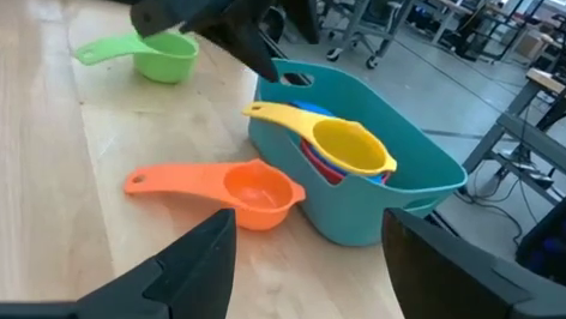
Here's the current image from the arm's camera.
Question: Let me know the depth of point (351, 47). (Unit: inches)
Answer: About 161 in.

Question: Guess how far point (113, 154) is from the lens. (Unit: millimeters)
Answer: About 313 mm.

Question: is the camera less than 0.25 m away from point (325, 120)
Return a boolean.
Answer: False

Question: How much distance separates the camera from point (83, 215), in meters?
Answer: About 0.25 m.

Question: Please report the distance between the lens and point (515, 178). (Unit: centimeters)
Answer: About 287 cm.

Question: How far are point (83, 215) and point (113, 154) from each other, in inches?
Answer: About 3 in.

